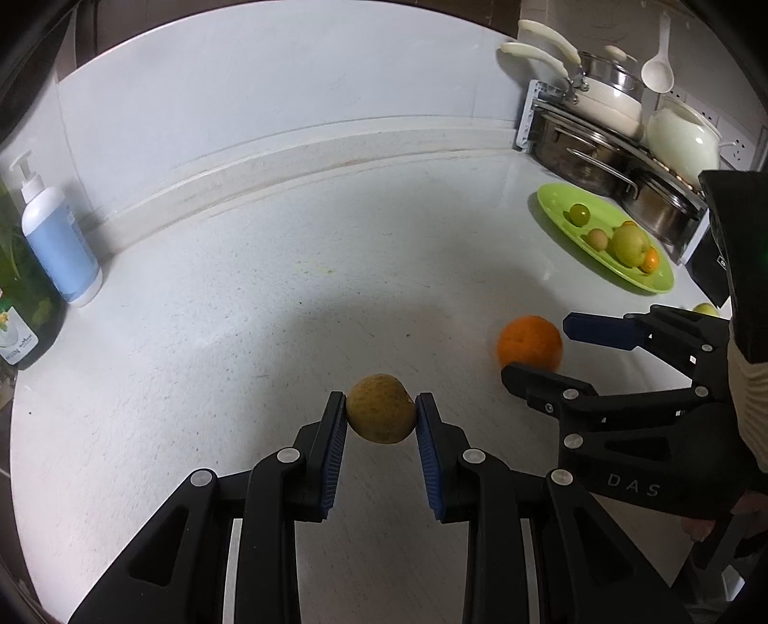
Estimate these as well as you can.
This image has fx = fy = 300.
If you cut the photo in half but wanted to keep the part of the green plate at pixel (556, 198), which half would you throw away, right or left?
Answer: Left
To keep the part of the green plate at pixel (556, 198) in view, which half of the photo should you cover, the right or left?
Answer: Left
